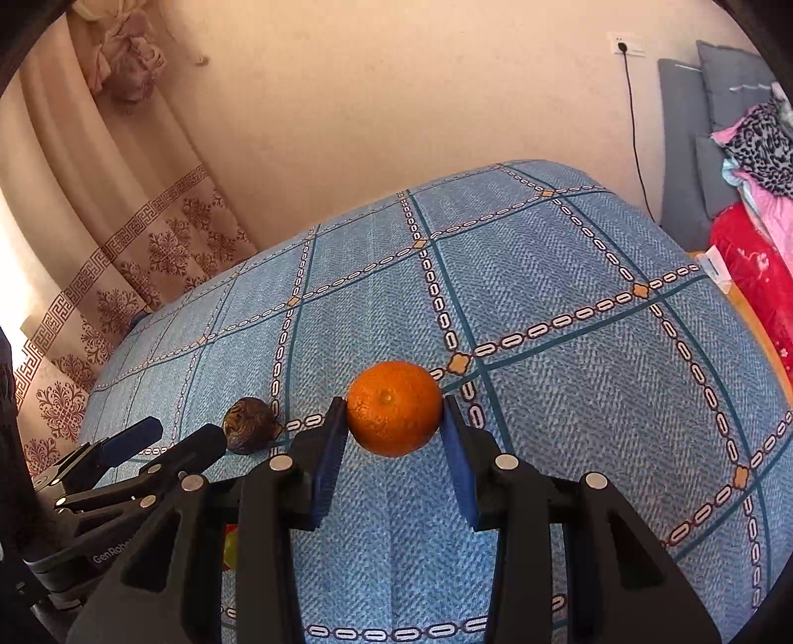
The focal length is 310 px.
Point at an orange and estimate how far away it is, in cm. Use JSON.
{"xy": [395, 401], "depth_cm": 10.5}
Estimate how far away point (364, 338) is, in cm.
20.3
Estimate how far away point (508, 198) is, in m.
0.252
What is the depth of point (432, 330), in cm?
18.3
